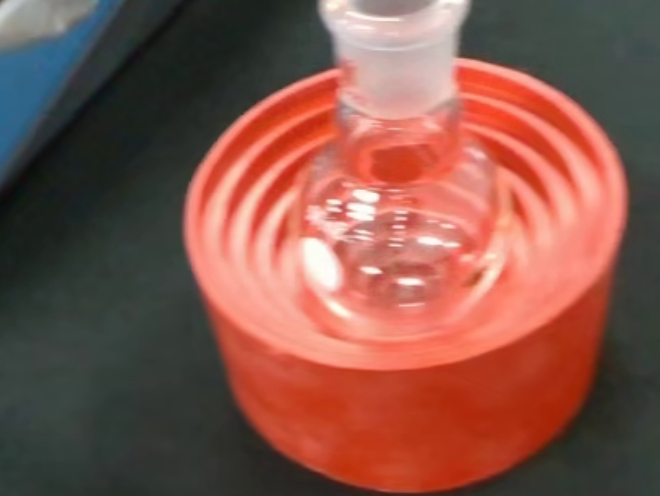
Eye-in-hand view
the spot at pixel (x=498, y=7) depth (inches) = 13.3
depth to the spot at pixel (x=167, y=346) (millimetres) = 257
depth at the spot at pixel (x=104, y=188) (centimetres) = 29.9
